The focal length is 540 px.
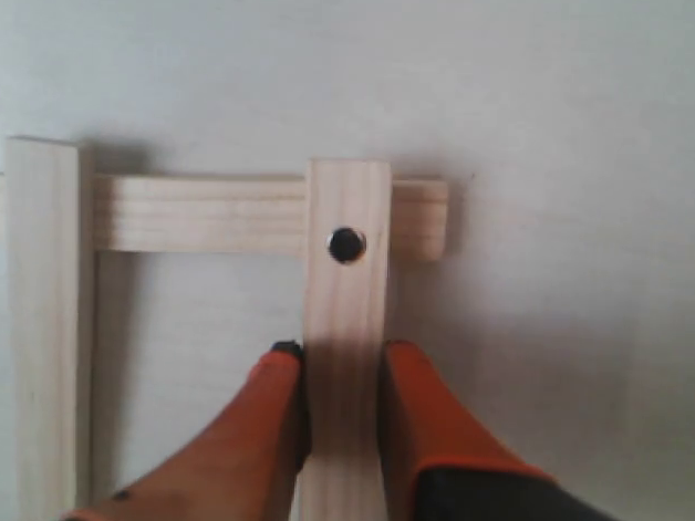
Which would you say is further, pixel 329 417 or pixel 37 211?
pixel 37 211

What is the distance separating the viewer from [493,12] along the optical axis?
0.12 meters

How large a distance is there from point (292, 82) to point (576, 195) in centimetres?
7.3

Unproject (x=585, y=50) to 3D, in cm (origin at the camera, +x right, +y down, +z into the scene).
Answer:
(5.4, -4.8, 12.3)

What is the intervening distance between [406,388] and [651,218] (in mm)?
79

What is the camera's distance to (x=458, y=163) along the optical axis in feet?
0.43

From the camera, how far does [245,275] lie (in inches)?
5.41

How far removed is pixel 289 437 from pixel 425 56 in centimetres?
9.0

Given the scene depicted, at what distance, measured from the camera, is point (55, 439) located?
13.8 centimetres

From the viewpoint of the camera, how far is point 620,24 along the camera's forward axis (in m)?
0.12

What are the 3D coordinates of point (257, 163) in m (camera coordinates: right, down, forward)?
(-0.022, -0.024, 0.134)

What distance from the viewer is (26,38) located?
5.16 inches

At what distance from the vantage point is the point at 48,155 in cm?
12.0

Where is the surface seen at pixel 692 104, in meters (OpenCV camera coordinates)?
(0.078, -0.035, 0.123)

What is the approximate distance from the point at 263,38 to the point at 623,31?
82 mm

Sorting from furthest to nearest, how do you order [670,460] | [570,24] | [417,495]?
[670,460] > [570,24] > [417,495]

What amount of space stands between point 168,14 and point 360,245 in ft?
0.24

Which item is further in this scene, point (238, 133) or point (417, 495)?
point (238, 133)

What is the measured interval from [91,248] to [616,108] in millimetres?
127

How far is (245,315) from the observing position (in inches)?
5.54

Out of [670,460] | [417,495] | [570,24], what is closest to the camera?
[417,495]

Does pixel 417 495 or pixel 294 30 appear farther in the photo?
pixel 294 30

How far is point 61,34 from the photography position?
0.13 meters
